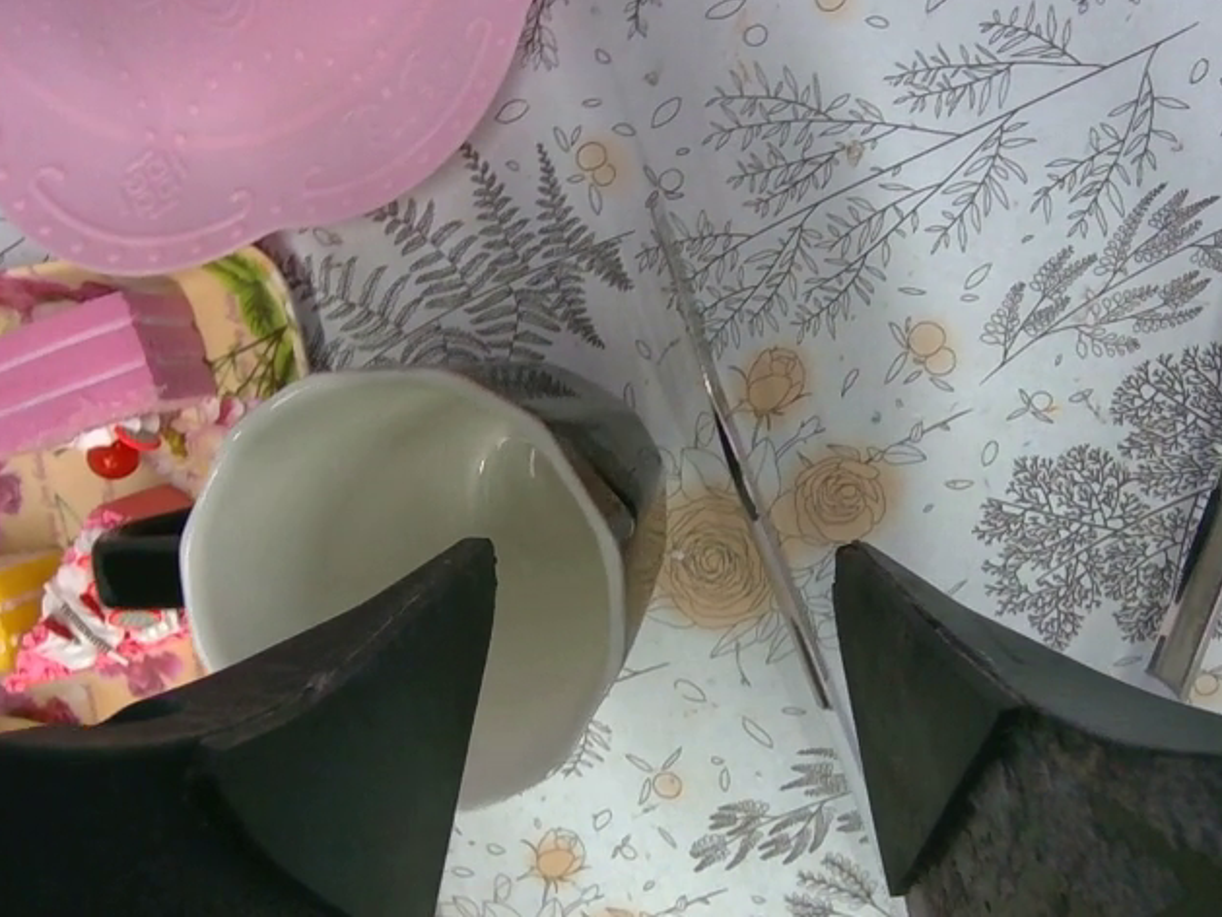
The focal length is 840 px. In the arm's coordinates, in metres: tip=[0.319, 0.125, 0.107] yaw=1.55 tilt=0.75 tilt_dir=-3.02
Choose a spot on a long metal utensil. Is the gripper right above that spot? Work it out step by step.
Long metal utensil: at (787, 595)
Going straight down, the gripper lands at: (714, 473)
Error right in the picture ≈ 0.022 m
Error up in the picture ≈ -0.038 m
Picture right, in the arm's axes = (cos(yaw), sin(yaw)) = (cos(1.55), sin(1.55)) = (0.021, 1.000)
Picture up, in the arm's axes = (-sin(yaw), cos(yaw)) = (-1.000, 0.021)
Move = error right × picture right + error up × picture up = 0.022 × (0.021, 1.000) + (-0.038) × (-1.000, 0.021) = (0.038, 0.021) m
New position = tip + move = (0.319, 0.125) + (0.038, 0.021) = (0.357, 0.146) m
Length of the move = √(0.038² + 0.021²) = 0.043 m
Lined up (within 0.02 m)? 0.043 ≥ 0.02, so no
